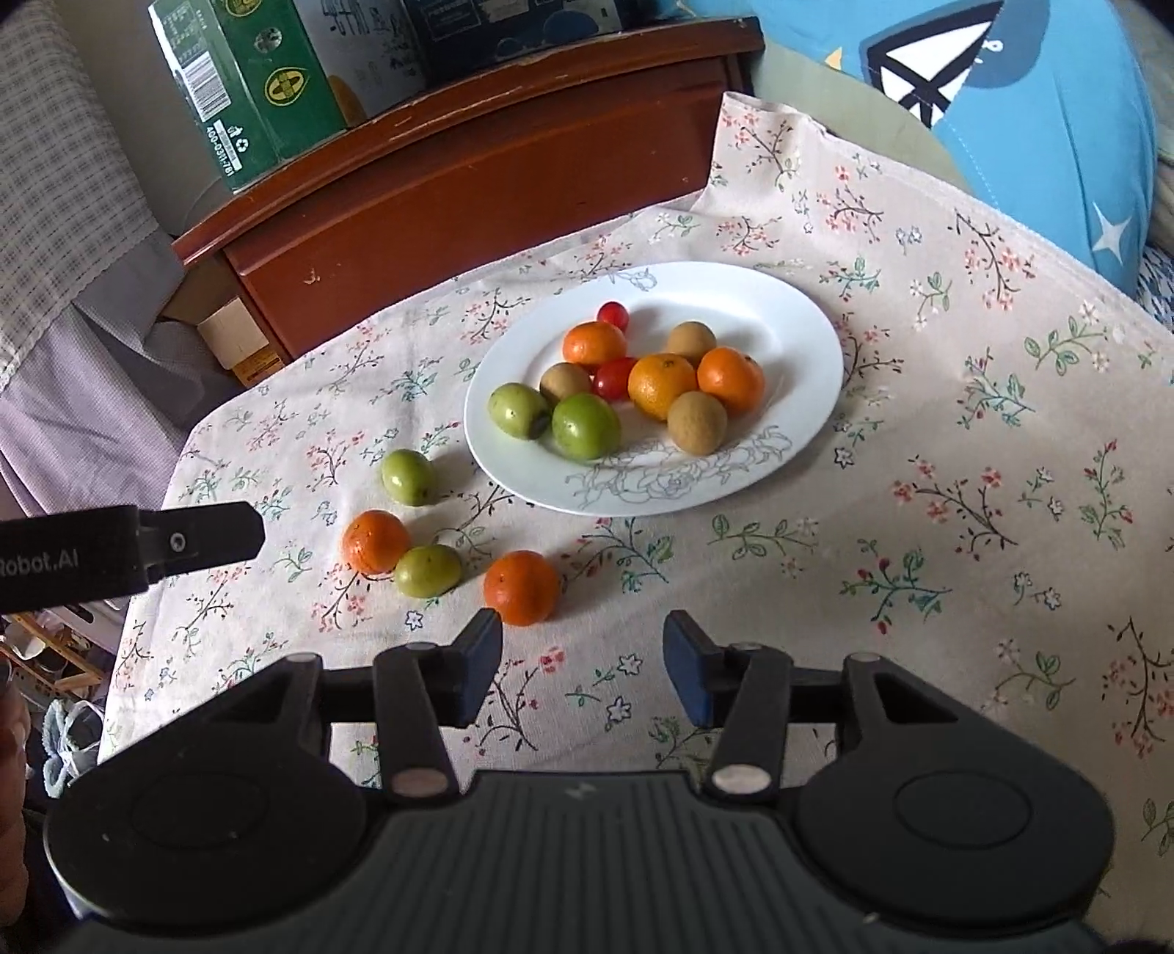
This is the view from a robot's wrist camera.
Horizontally in the image, the orange at (523, 588) is, relative to the white plate at (756, 312), to the left.
The answer for where the green fruit at (585, 425) is vertically in the image relative to the orange at (523, 588) is up.
Toward the white plate at (756, 312), the orange at (523, 588) must move in the image in this vertical direction: up.
Looking at the image, the orange at (523, 588) is positioned relative to the small red tomato at (609, 382) in this vertical direction: down.
